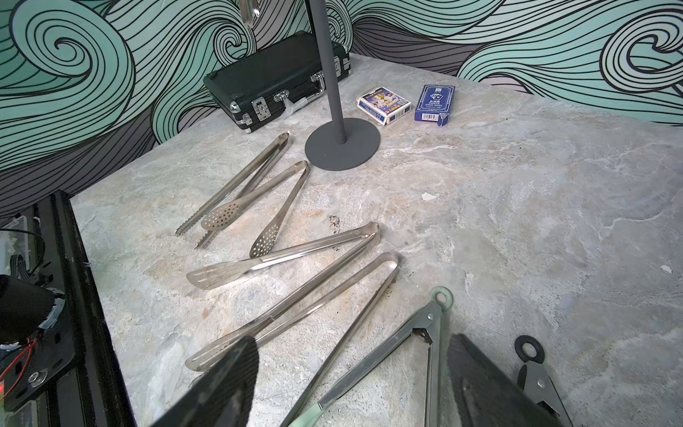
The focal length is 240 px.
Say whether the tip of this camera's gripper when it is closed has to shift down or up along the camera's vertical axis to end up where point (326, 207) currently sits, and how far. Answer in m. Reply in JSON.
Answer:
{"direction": "up", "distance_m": 0.056}

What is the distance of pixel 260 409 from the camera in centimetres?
23.3

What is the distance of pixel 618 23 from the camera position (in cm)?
35.3

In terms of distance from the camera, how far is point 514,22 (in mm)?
433

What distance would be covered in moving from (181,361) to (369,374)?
0.707ft

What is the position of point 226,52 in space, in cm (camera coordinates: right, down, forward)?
(-31.2, -37.8, 61.2)

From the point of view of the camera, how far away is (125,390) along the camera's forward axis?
0.885 feet

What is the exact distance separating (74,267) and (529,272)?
2.123ft

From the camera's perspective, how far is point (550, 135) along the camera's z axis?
1.308ft

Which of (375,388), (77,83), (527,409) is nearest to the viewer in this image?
(527,409)

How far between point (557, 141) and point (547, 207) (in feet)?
0.469

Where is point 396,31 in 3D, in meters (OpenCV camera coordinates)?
(0.121, -0.417, 0.597)

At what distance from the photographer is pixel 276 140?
48.3cm

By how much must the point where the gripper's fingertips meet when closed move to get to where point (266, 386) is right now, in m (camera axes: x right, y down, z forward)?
(-0.083, 0.117, 0.150)

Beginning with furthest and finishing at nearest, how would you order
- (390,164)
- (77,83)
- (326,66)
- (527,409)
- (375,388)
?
(77,83)
(390,164)
(326,66)
(375,388)
(527,409)

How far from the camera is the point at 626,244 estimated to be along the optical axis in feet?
0.917

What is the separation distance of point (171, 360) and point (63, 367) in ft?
0.388

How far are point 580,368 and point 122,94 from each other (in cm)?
84.0

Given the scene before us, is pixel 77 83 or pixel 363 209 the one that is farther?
pixel 77 83

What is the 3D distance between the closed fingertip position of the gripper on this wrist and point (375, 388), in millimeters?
173

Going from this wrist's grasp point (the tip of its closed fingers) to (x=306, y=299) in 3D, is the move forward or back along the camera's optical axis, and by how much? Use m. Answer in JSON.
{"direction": "forward", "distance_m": 0.195}

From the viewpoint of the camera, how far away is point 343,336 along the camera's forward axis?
25.6 cm

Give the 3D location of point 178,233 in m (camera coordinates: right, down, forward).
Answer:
(-0.277, 0.033, 0.391)

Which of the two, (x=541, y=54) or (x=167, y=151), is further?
(x=167, y=151)

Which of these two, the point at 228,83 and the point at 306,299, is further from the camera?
the point at 228,83

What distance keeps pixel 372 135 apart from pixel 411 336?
0.335m

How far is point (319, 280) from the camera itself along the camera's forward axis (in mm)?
297
